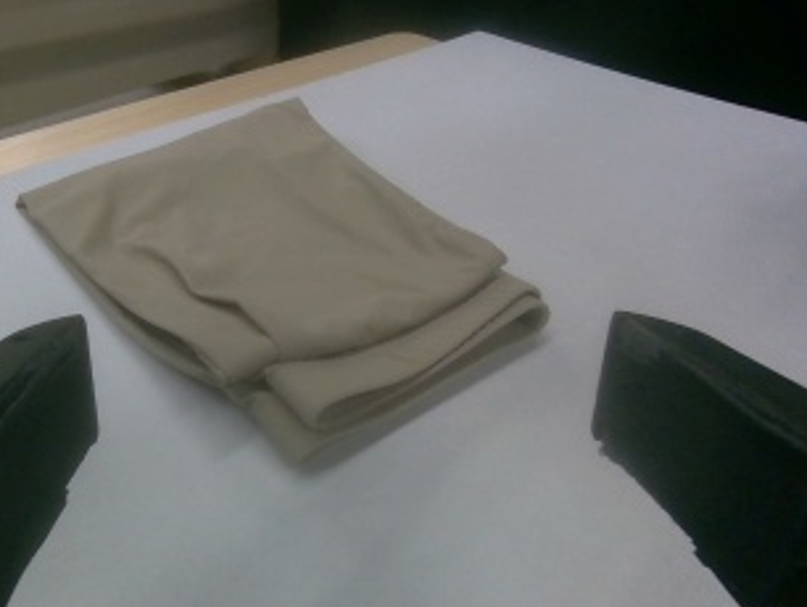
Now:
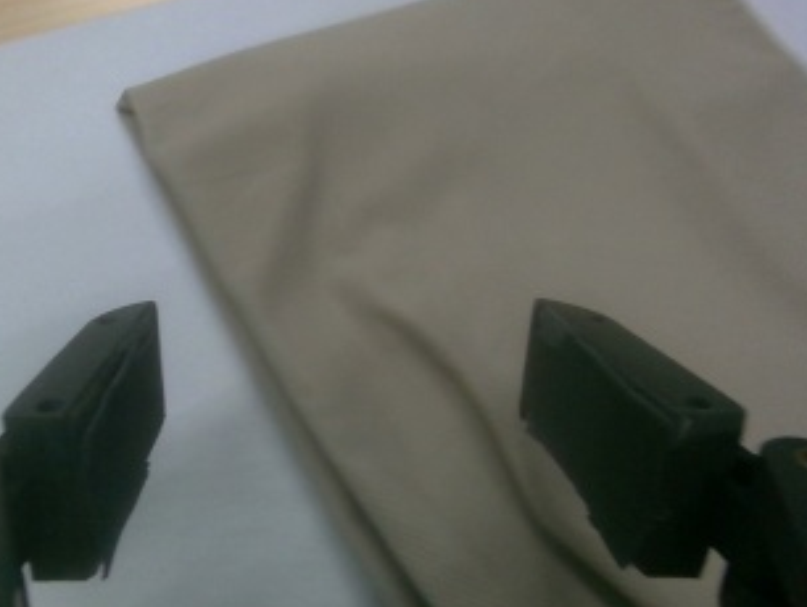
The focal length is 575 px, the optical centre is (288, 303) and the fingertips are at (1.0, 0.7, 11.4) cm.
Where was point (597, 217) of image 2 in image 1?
[244, 206]
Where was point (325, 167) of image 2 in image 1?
[117, 205]
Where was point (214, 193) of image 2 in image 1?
[63, 222]
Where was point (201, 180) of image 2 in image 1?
[57, 218]
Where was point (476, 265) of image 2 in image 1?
[186, 230]
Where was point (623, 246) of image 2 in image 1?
[255, 214]
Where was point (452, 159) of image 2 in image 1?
[178, 194]
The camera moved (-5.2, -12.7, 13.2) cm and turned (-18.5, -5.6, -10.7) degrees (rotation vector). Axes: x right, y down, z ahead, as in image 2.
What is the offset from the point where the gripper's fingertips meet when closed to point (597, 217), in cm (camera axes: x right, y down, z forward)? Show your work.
In image 1: (244, 206)
Lens distortion: small
With the camera's turn undone = (244, 206) rotated by (18.5, 5.6, 10.7) degrees = (338, -4)
Disparity in x = 338 - 597 = -259 px
Pixels from centre = 338 - 288 = 50 px
Depth = (focal length * move right - pixels from centre * move ahead) / disparity = (575 * (-5.2) - 50 * 13.2) / (-259) = (-2990 - 660) / (-259) = -3650 / (-259) = 14.1 cm
Right of the camera = (x - centre x) * depth / focal length = (597 - 288) * 14.1 / 575 = 7.6 cm
Down from the camera = (y - centre y) * depth / focal length = (217 - 303) * 14.1 / 575 = -2.1 cm
From the fingertips = (right, down, depth) - fingertips = (7.6, -2.1, 14.1) - (1.0, 0.7, 11.4) = (6.6, -2.8, 2.7) cm
Between the fingers? no
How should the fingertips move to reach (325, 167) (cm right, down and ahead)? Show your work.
In image 1: (117, 205)
Lens distortion: small
With the camera's turn undone = (117, 205) rotated by (18.5, 5.6, 10.7) degrees = (201, -28)
Disparity in y = -28 - 167 = -195 px
Pixels from centre = -28 - 303 = -331 px
Depth = (focal length * move down - pixels from centre * move ahead) / disparity = (575 * (-12.7) - (-331) * 13.2) / (-195) = (-7302.5 - (-4369.2)) / (-195) = -2933.3 / (-195) = 15.0 cm
Right of the camera = (x - centre x) * depth / focal length = (325 - 288) * 15.0 / 575 = 1.0 cm
Down from the camera = (y - centre y) * depth / focal length = (167 - 303) * 15.0 / 575 = -3.5 cm
From the fingertips = (right, down, depth) - fingertips = (1.0, -3.5, 15.0) - (1.0, 0.7, 11.4) = (0.0, -4.2, 3.6) cm
Between the fingers? no
